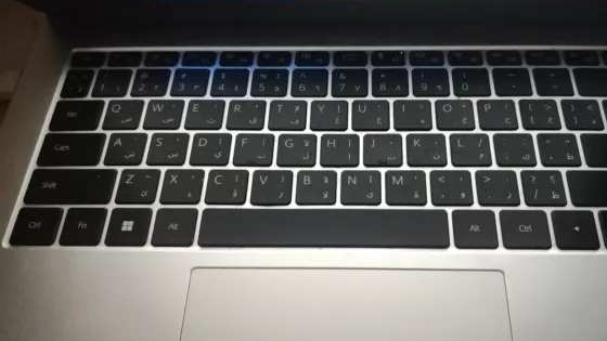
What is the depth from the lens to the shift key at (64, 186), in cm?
20.7
